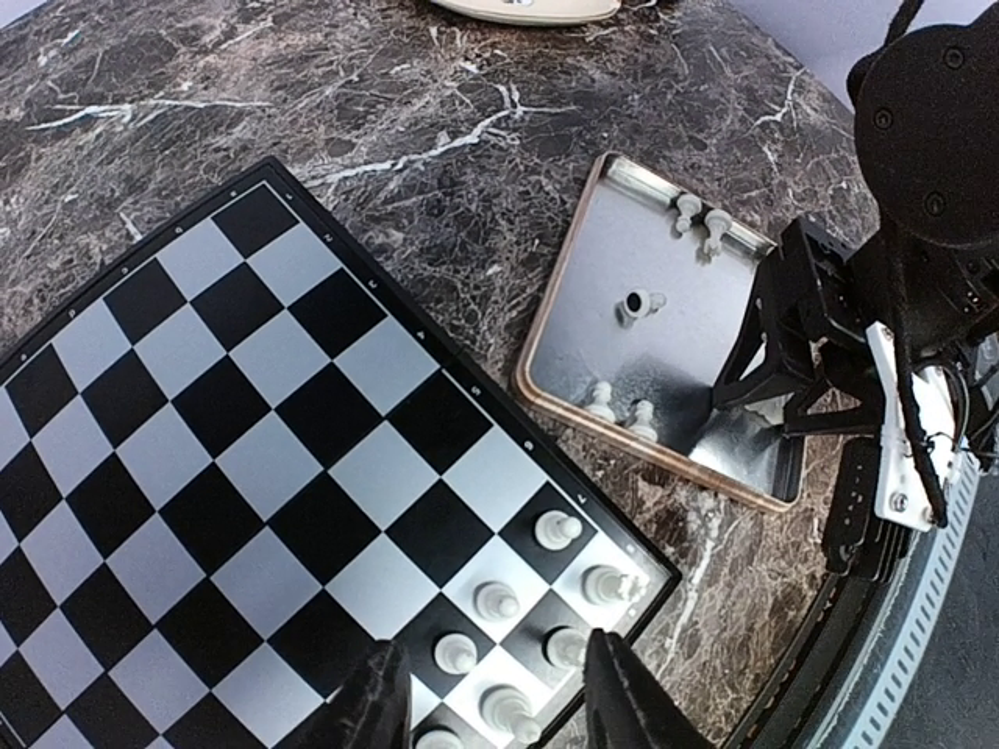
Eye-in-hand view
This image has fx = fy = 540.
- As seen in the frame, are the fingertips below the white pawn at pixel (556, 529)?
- yes
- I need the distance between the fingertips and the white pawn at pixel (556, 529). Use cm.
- approximately 11.0 cm
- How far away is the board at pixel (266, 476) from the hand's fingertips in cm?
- approximately 13.3 cm
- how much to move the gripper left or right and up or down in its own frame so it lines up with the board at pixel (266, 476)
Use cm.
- 8.8 cm to the left and 2.6 cm down
